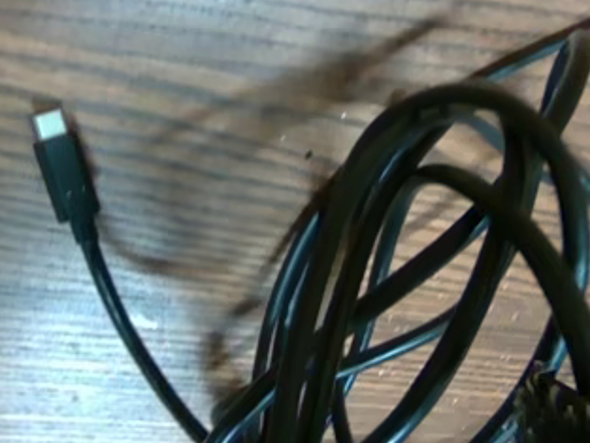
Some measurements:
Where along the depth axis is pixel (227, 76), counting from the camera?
0.166 m.

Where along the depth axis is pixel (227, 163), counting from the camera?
0.179 m.

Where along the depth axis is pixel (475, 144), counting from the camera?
0.204 m.

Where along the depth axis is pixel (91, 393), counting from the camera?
0.202 m.

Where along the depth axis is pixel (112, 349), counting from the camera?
0.196 m.

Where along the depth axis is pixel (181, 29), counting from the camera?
0.157 m.

